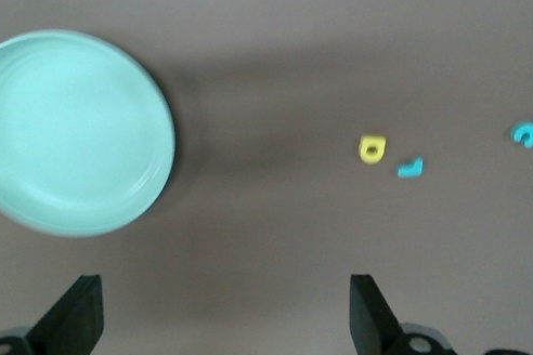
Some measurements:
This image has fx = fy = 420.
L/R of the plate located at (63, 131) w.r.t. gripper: left
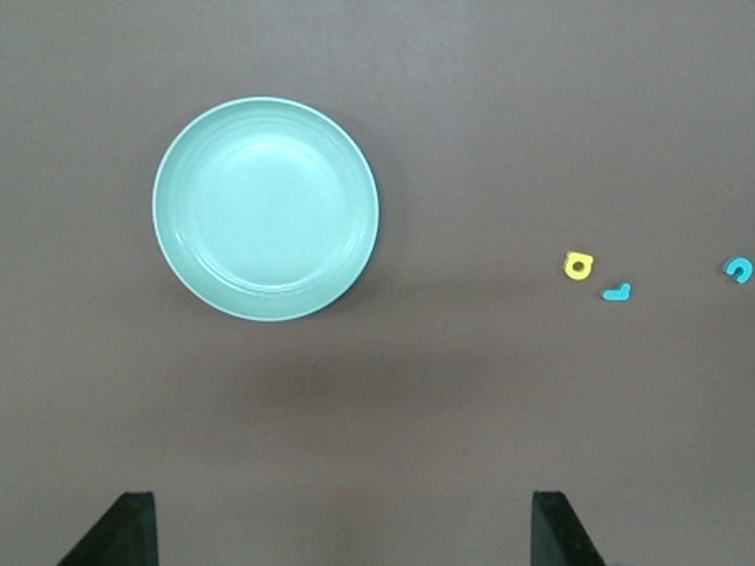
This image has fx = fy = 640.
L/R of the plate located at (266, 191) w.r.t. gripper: left
